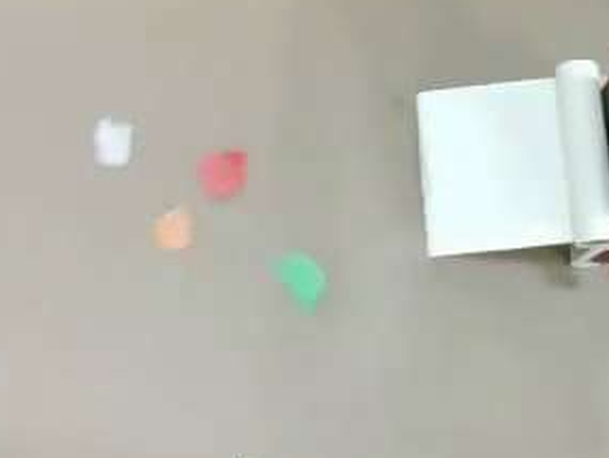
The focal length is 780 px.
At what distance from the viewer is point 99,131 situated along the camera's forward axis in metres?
0.36

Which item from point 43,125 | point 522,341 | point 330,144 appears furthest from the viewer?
point 522,341

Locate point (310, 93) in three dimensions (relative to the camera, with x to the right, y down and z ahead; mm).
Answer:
(3, -76, 430)

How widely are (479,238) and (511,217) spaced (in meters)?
0.02

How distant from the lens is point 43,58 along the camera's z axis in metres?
0.36

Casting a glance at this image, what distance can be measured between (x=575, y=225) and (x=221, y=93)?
208mm

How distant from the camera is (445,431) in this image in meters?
0.43

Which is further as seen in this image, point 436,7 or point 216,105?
point 436,7

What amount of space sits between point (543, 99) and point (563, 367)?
18.0 centimetres

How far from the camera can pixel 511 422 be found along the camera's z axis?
0.46 m

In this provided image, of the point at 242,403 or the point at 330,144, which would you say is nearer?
the point at 242,403

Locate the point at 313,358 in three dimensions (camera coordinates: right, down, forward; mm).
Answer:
(4, 67, 399)

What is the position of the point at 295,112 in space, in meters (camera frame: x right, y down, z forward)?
(-0.005, -0.064, 0.422)

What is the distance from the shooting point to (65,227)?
1.143 feet

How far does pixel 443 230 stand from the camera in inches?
17.63

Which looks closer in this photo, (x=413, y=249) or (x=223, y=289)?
(x=223, y=289)

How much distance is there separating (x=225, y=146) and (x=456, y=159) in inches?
5.57

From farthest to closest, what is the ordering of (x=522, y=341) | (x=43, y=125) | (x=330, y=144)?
(x=522, y=341) → (x=330, y=144) → (x=43, y=125)

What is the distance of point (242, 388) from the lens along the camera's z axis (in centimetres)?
37.7

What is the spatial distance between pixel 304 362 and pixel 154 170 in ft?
0.41

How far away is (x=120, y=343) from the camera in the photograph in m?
0.35

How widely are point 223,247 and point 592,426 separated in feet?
0.94

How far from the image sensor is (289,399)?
388mm
